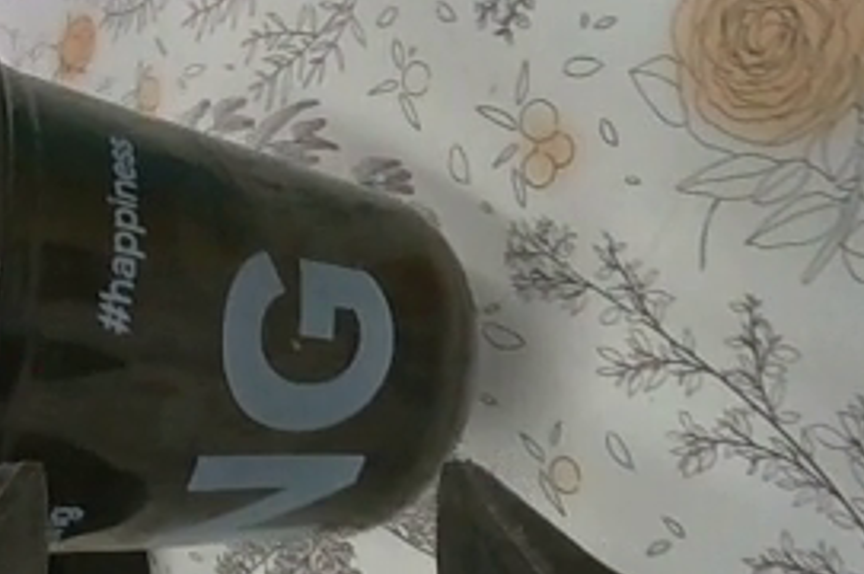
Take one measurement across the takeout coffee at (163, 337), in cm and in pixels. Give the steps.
Real size ~ 6.7 cm
Edges: (141, 546), (186, 130)
Size in the image = sqrt((186 - 141)**2 + (546 - 130)**2) = 418 px
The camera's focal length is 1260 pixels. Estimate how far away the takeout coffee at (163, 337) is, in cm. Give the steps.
Distance = focal length * real size / size in the image = 1260 * 6.7 / 418 = 20.2 cm
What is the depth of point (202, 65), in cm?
34.4
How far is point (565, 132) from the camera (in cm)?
25.1
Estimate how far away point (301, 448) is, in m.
0.203
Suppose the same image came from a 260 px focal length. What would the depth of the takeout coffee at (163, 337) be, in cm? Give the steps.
Distance = focal length * real size / size in the image = 260 * 6.7 / 418 = 4.2 cm
